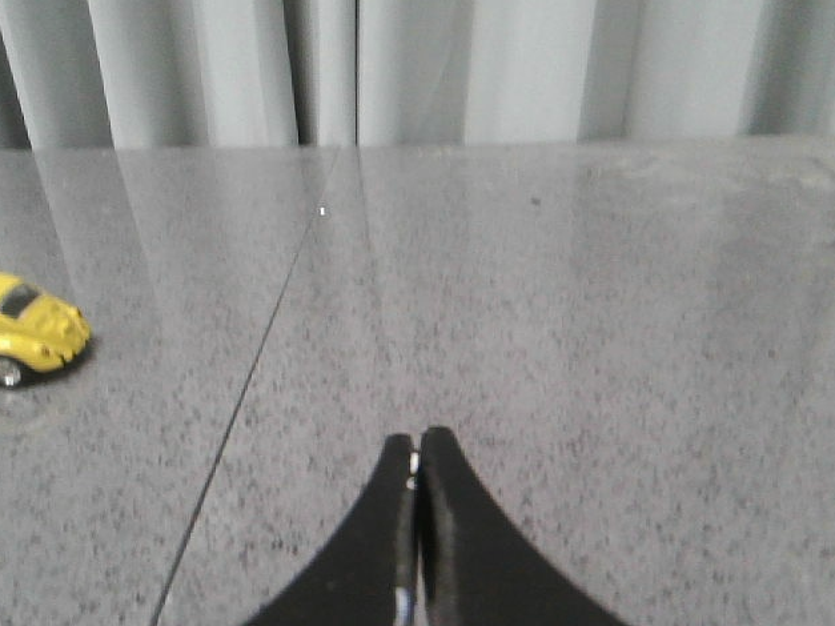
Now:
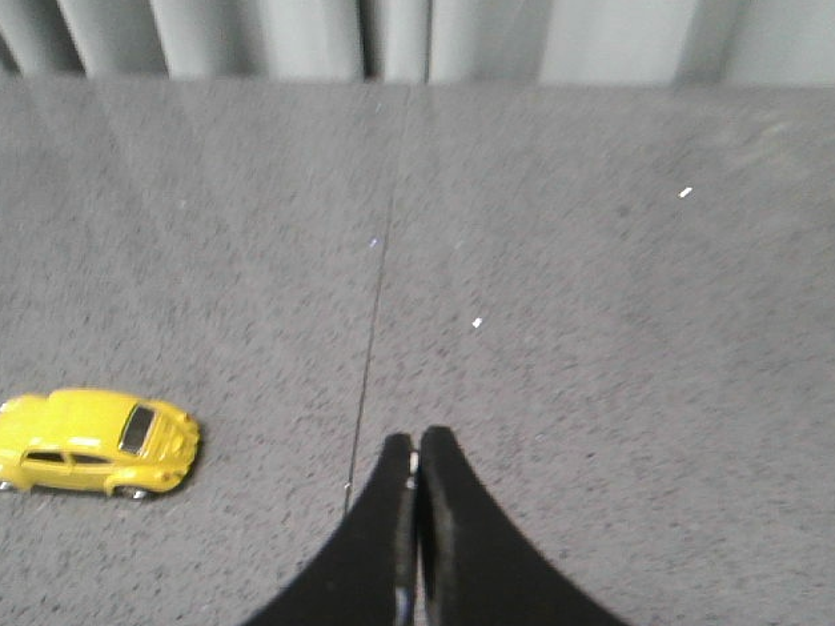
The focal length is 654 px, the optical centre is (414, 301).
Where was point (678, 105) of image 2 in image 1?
[580, 151]
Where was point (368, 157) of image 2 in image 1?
[296, 182]
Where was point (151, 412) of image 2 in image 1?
[38, 293]
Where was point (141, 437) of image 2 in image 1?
[23, 307]
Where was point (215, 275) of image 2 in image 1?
[131, 246]
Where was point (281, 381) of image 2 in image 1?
[190, 305]
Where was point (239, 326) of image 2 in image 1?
[150, 274]
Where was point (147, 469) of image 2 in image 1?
[25, 339]
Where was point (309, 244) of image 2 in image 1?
[232, 227]
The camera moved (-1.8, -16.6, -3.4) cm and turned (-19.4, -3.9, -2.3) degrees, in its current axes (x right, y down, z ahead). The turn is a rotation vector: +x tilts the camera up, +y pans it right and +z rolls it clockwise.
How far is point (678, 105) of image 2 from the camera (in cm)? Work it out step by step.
Same point in image 1: (580, 151)
Lens distortion: small
Corrected for the turn = (580, 151) rotated by (19.4, 3.9, 2.3) degrees = (670, -110)
Shift in y = -110 - 105 = -215 px
Pixels from centre = -110 - 301 = -411 px
Depth = (focal length * move down - pixels from centre * move ahead) / shift = (654 * (-16.6) - (-411) * (-3.4)) / (-215) = (-10856.4 - 1397.4) / (-215) = -12253.8 / (-215) = 57.0 cm
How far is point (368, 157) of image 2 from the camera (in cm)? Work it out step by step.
Same point in image 1: (296, 182)
Lens distortion: small
Corrected for the turn = (296, 182) rotated by (19.4, 3.9, 2.3) degrees = (340, -74)
Shift in y = -74 - 157 = -231 px
Pixels from centre = -74 - 301 = -375 px
Depth = (focal length * move down - pixels from centre * move ahead) / shift = (654 * (-16.6) - (-375) * (-3.4)) / (-231) = (-10856.4 - 1275) / (-231) = -12131.4 / (-231) = 52.5 cm
